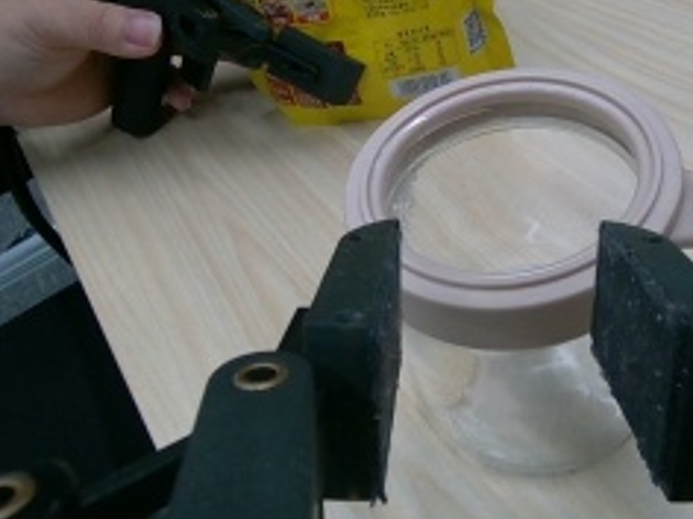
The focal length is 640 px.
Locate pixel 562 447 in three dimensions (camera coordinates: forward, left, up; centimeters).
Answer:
(19.2, -6.7, -5.8)

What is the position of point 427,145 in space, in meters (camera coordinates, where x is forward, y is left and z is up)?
(0.171, -0.022, 0.031)

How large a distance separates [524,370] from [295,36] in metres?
0.181

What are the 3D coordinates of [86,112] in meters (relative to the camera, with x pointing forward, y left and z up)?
(0.360, 0.136, 0.079)

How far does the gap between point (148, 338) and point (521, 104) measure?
183 millimetres

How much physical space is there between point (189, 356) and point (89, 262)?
8.8cm

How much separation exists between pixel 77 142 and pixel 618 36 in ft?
1.008

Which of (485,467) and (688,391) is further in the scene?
(485,467)

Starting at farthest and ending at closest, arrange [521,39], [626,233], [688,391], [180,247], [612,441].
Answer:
[521,39], [180,247], [612,441], [626,233], [688,391]

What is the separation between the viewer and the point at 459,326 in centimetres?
13.4

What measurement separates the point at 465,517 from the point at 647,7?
0.919ft

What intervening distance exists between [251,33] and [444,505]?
21.0 cm

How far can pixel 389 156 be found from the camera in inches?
6.42

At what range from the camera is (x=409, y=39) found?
0.285m

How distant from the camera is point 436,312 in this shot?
0.135 m

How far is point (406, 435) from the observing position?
213mm

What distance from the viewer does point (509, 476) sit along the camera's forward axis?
19.4 cm

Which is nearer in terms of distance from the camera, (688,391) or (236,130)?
(688,391)

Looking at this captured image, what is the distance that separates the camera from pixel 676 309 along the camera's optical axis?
70mm

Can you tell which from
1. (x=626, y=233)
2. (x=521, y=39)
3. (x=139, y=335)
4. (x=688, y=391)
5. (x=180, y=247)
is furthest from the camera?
(x=521, y=39)

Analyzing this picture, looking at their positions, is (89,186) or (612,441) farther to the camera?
(89,186)

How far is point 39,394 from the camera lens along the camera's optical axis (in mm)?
353

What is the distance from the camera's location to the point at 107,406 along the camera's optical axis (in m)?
0.332
